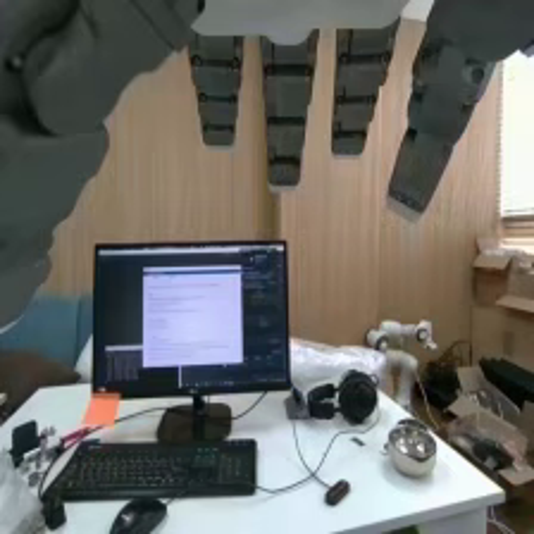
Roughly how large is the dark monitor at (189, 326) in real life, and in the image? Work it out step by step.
Actual size ≈ 53.6 cm
Edge pixels: (94, 326), (287, 326)
Size in pixels = 287 - 94 = 193 px
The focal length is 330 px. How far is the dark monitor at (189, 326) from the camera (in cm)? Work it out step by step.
Distance from the camera = focal length × actual size / size in pixels = 330 × 53.6 / 193 = 91.6 cm
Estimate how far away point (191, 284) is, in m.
0.932
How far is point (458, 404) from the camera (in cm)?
234.2
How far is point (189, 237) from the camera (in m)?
2.628
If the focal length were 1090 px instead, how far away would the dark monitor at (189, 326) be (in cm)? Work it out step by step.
Distance from the camera = focal length × actual size / size in pixels = 1090 × 53.6 / 193 = 302.7 cm
